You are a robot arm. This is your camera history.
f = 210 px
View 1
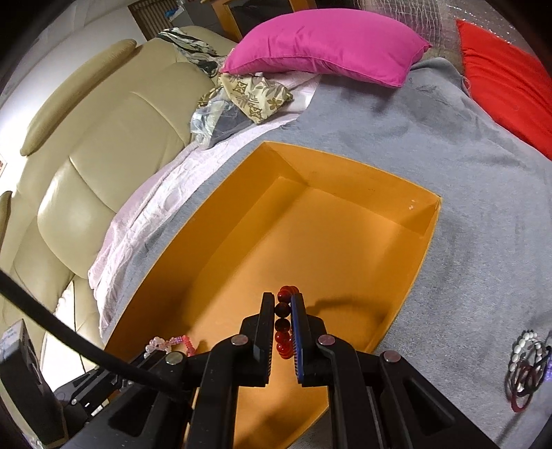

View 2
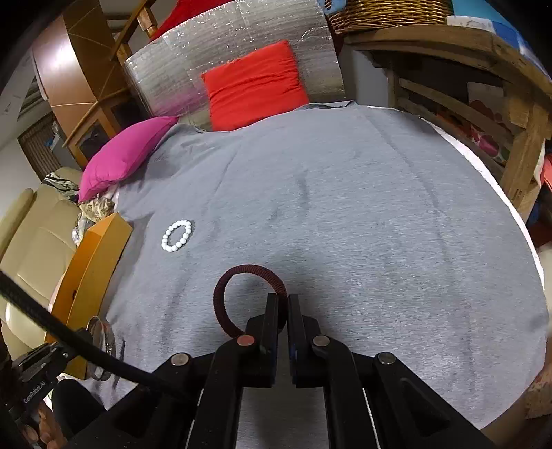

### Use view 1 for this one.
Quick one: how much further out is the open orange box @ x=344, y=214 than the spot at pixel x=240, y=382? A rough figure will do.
6 inches

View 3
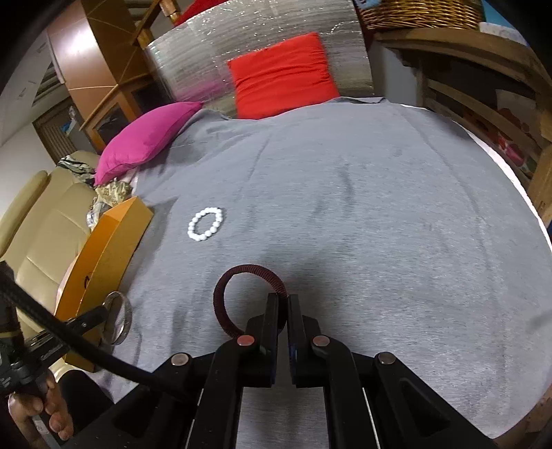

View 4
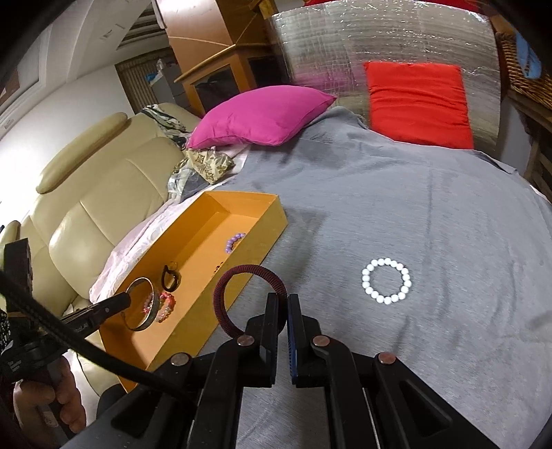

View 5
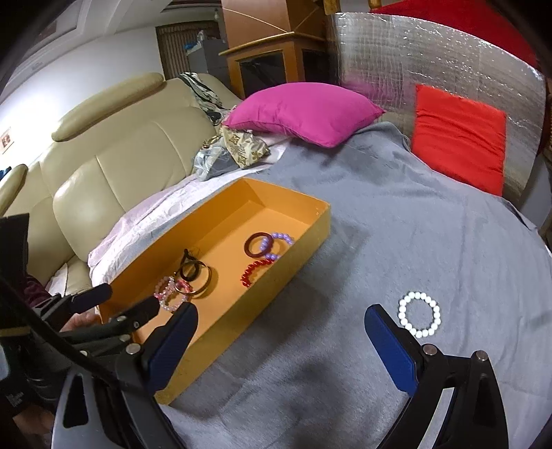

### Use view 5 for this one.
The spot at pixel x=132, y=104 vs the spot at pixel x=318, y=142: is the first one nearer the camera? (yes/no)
No

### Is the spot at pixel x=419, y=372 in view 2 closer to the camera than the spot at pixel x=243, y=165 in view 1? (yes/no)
Yes

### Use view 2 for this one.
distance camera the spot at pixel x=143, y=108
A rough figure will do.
30 inches

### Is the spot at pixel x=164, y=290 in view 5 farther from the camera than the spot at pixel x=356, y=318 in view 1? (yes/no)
Yes

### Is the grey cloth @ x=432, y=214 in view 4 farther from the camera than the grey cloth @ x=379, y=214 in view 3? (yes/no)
Yes

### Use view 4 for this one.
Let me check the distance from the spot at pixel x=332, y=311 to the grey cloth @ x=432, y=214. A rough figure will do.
9 inches

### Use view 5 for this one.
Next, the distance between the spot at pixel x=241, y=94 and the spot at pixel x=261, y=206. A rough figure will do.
33 inches

